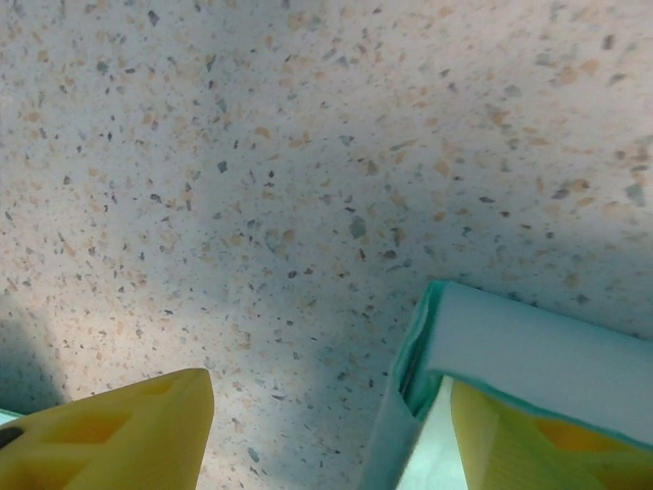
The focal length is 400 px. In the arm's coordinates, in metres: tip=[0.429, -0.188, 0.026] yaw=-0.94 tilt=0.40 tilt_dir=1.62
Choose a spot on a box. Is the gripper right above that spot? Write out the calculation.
Box: at (510, 357)
Spot straight below the gripper: (349, 361)
Error right in the picture: about 0.037 m
Error up in the picture: about 0.018 m
Picture right, in the arm's axes = (cos(yaw), sin(yaw)) = (cos(-0.94), sin(-0.94)) = (0.590, -0.808)
Picture up, in the arm's axes = (-sin(yaw), cos(yaw)) = (0.808, 0.590)
Move = error right * picture right + error up * picture up = 0.037 * (0.590, -0.808) + 0.018 * (0.808, 0.590) = (0.036, -0.019) m
Target = tip + move = (0.429, -0.188) + (0.036, -0.019) = (0.465, -0.207) m
Distance to move = sqrt(0.036^2 + (-0.019)^2) = 0.041 m
Lined up (within 0.02 m)? 0.041 >= 0.02, so no
